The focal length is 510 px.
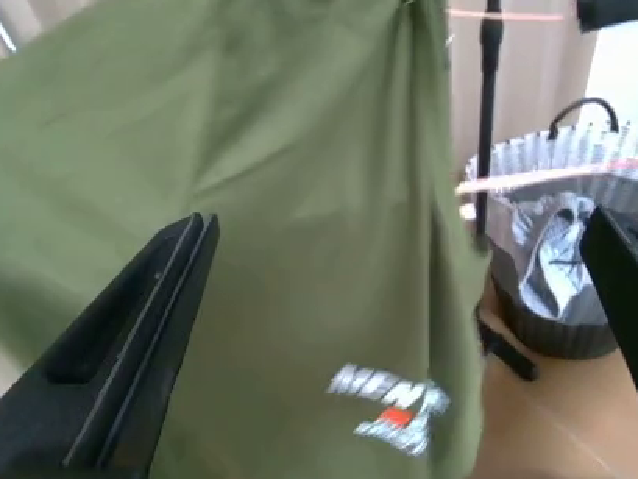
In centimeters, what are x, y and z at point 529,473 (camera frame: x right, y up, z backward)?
(43.6, -48.7, -102.1)

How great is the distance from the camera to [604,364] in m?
1.144

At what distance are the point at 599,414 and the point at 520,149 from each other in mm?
611

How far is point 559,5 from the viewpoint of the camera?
123.2 cm

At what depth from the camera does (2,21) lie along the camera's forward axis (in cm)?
63.9

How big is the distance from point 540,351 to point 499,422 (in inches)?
7.91

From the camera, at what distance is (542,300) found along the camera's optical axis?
3.028ft

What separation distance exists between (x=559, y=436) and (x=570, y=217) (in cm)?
52.4

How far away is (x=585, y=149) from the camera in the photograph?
3.647 ft

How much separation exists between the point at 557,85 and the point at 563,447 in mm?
973

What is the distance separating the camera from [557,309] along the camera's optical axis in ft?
2.980

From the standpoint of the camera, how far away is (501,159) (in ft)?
3.610

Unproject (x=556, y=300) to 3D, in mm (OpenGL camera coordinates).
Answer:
(429, -110, -896)

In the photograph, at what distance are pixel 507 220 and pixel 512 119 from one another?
1.723 feet

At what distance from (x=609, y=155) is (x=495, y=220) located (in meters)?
0.347

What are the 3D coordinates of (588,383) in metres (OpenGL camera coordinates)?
(0.619, -0.330, -1.124)

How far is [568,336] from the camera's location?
109.5cm

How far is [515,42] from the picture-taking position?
1.204 meters
